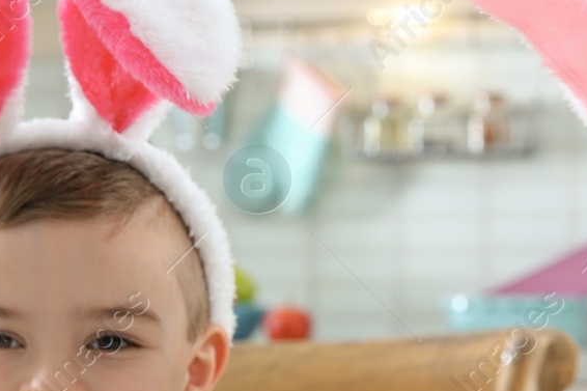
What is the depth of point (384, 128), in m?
3.16
